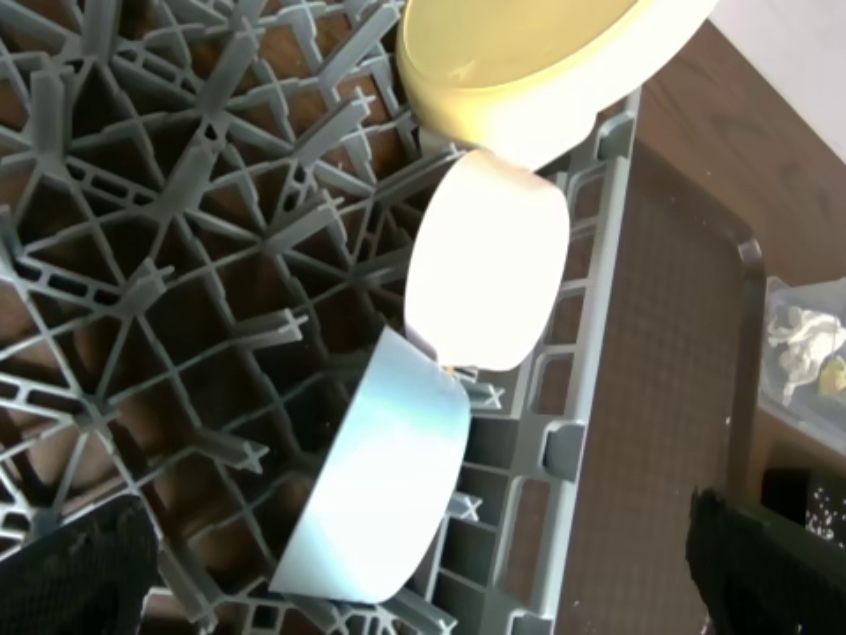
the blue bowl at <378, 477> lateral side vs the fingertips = Left.
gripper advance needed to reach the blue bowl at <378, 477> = 8 centimeters.
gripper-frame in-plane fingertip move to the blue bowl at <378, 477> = 1 centimeter left, 7 centimeters down.
